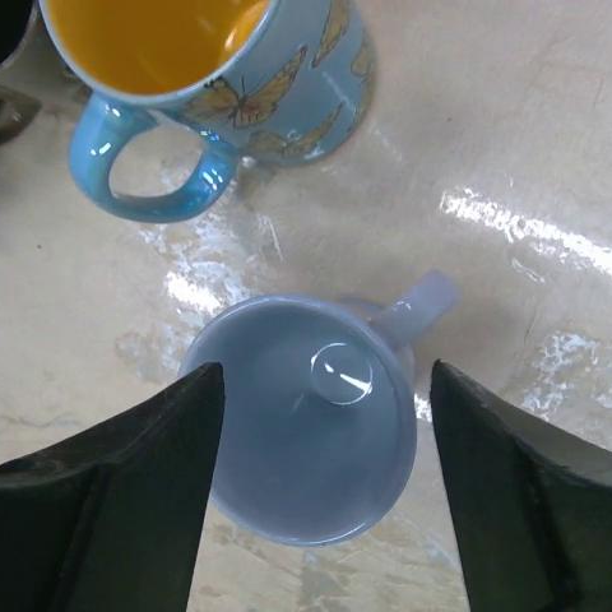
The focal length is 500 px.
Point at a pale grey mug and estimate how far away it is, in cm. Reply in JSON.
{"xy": [318, 434], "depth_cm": 21.7}
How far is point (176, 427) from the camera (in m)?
0.103
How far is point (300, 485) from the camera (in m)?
0.188
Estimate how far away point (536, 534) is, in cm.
7.3
